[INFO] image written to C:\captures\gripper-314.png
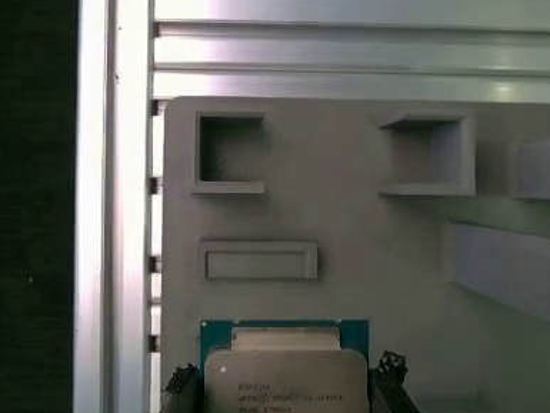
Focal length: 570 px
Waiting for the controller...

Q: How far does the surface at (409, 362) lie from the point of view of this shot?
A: 29.6cm
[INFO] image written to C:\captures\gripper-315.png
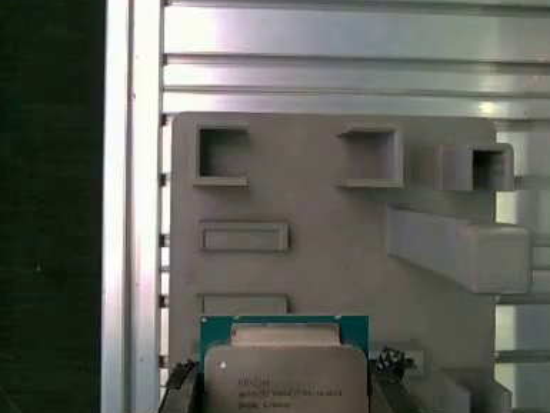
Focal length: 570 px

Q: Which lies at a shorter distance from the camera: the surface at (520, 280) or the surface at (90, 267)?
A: the surface at (520, 280)
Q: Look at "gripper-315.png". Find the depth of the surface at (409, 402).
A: 13.6cm
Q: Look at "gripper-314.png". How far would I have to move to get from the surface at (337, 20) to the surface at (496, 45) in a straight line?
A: 8.6cm
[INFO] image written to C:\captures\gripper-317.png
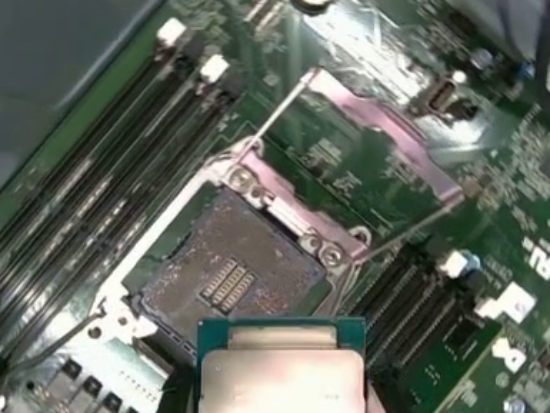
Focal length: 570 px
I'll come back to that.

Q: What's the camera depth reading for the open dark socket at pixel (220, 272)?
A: 22.3cm
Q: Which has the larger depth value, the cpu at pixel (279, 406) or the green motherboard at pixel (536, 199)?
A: the green motherboard
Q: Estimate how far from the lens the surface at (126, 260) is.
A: 21.9cm
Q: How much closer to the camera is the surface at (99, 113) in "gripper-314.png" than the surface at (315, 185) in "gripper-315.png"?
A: 9.5cm
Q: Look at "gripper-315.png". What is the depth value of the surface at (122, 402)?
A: 37.7cm
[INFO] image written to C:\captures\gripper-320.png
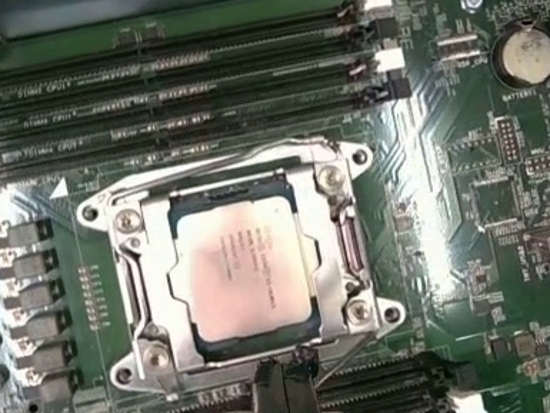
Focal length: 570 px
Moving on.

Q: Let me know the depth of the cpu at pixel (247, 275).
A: 19.0cm
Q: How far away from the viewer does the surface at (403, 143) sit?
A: 20.2cm
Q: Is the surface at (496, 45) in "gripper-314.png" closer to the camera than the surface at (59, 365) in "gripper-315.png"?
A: yep
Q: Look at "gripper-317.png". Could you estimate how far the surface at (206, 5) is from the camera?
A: 21.7cm
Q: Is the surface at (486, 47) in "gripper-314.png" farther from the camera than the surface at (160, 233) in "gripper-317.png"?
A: yep
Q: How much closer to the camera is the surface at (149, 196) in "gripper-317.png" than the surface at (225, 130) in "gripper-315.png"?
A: 15.1cm
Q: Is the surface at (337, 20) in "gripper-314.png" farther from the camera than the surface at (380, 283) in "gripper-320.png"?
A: yep
